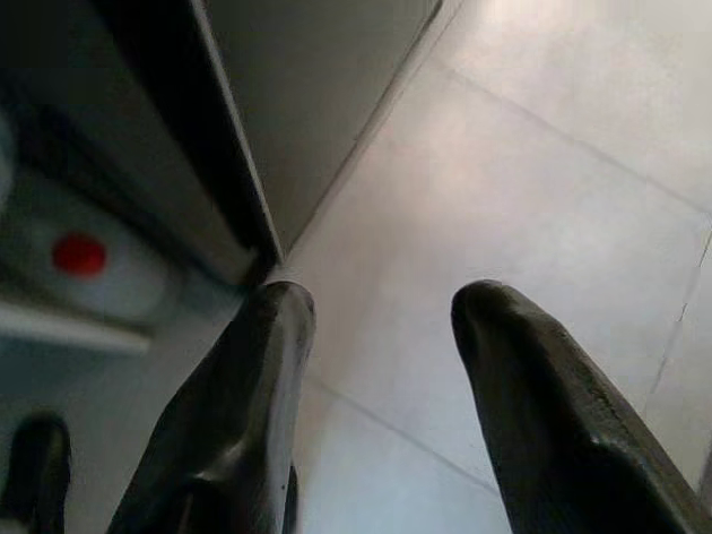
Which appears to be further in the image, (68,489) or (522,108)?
(522,108)

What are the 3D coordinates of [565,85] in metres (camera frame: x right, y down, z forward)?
(0.374, -0.324, 0.809)

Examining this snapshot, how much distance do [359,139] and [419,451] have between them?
487 millimetres

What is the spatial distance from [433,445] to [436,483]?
0.050 metres

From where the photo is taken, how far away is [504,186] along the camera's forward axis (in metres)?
0.754

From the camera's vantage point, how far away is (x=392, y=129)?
0.764 m

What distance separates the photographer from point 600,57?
2.713 feet

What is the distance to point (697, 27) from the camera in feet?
2.790

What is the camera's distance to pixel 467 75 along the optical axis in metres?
0.801

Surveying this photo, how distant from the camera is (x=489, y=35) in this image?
823 millimetres

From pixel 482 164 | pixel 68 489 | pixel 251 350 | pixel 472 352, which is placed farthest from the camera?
pixel 482 164

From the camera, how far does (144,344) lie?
2.017 feet

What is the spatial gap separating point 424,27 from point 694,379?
2.349 feet

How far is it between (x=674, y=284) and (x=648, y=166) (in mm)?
207

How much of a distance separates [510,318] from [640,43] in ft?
3.278

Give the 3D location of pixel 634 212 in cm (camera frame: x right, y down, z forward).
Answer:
(46.8, -9.2, 76.3)

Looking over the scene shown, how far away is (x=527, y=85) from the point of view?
804 mm

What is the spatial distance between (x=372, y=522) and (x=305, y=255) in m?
0.385

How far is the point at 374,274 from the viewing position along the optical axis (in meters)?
0.699

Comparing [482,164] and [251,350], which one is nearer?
[251,350]

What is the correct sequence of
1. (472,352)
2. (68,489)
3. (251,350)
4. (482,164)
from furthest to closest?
(482,164)
(68,489)
(472,352)
(251,350)

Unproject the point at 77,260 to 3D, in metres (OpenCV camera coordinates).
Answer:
(-0.265, -0.006, 0.435)

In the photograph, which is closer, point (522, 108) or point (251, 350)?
point (251, 350)
